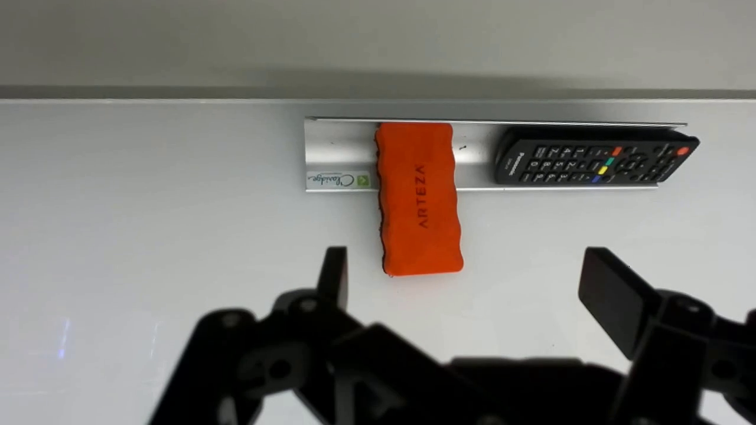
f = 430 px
<question>Length of the black remote (longest side) (cm)? Answer in a sentence.</question>
<answer>The true length of the black remote, not its pixel size, is 16.2 centimeters.</answer>
<question>Measure how far the black remote at 557,157 and the narrow metal tray at 339,137 are from each other. In cm, please. Answer in a sentence.</question>
<answer>The real-world distance between the black remote at 557,157 and the narrow metal tray at 339,137 is approximately 17.1 centimeters.</answer>
<question>Before I do anything, I need to know how wide the orange eraser is. In cm, please. Answer in a sentence.</question>
<answer>To grasp the orange eraser, the gripper must open about 5.5 centimeters.</answer>
<question>how long the orange eraser in real life
In cm, please. Answer in a sentence.</question>
<answer>The estimate for the length of the orange eraser is 10.8 centimeters.</answer>
